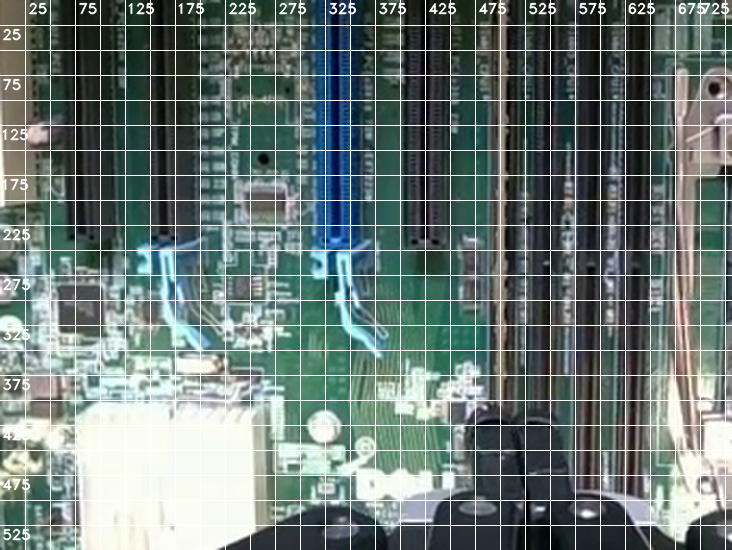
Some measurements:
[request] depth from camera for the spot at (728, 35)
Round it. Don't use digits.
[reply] eighteen centimetres
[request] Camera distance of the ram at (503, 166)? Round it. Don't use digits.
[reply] nineteen centimetres
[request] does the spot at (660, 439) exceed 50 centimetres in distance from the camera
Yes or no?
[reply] no
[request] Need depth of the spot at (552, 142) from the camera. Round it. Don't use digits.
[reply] nineteen centimetres
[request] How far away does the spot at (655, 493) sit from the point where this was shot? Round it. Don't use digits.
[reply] twenty centimetres
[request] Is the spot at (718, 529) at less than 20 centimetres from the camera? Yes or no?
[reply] yes
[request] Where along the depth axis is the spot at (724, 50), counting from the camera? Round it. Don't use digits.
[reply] eighteen centimetres
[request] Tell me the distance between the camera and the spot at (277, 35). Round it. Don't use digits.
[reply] twenty centimetres
